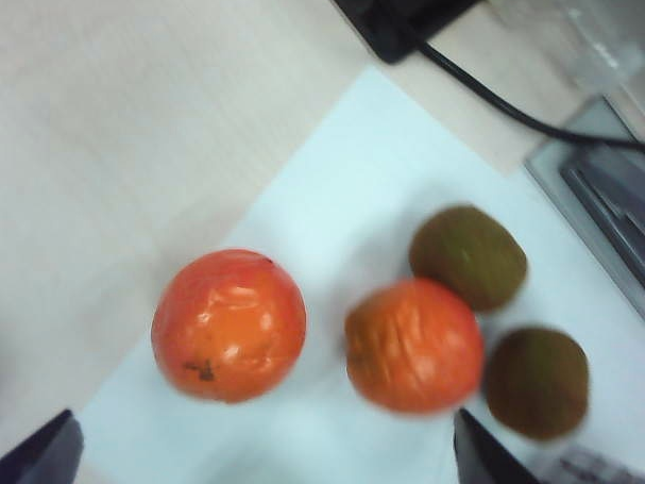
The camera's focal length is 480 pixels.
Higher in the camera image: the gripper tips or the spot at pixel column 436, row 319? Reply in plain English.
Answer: The spot at pixel column 436, row 319 is higher in the camera image.
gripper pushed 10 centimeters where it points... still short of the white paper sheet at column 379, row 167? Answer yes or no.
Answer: Yes
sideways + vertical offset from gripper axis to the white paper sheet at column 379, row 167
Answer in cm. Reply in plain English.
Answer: To line the gripper up with the white paper sheet at column 379, row 167 in its own frame, it should move 5 centimeters to the right and 5 centimeters down.
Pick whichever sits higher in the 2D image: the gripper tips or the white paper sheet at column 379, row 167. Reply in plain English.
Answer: The white paper sheet at column 379, row 167 is higher in the 2D image.
